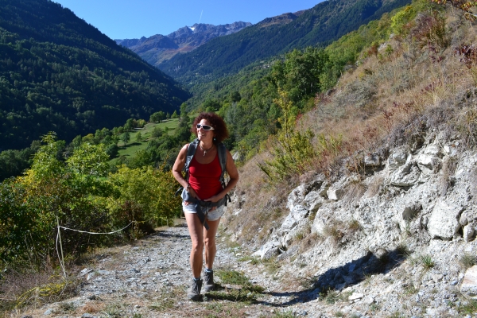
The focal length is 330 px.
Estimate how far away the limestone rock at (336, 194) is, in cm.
499.0
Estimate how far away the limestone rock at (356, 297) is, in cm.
327.5
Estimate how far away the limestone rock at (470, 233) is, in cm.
302.8
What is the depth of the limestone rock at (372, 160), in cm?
476.2
